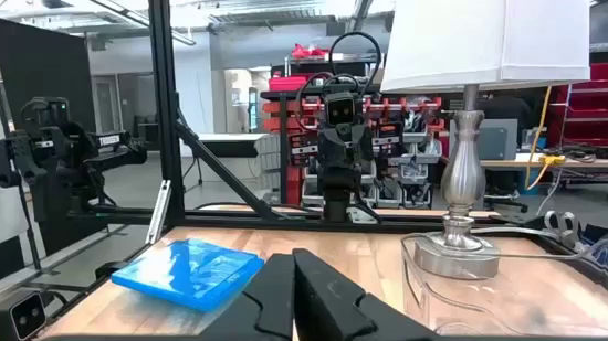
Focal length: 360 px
distance, fingertips to the blue case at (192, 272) = 0.416 metres
